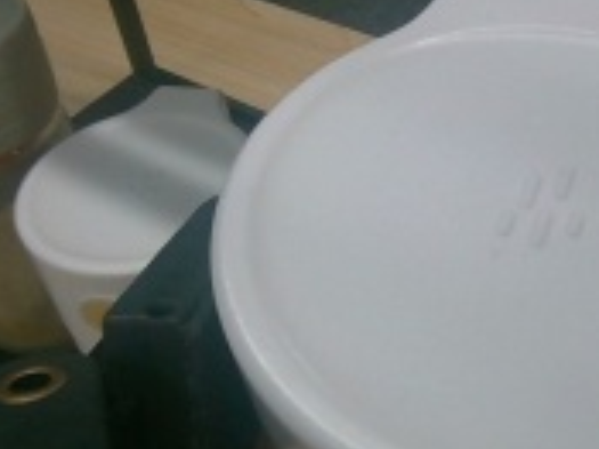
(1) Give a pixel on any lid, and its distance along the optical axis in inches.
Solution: (549, 234), 2.8 in
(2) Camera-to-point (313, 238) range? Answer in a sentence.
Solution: It's 3.0 in away.
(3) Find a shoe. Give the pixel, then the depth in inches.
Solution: This image doesn't seem to have a shoe in it.
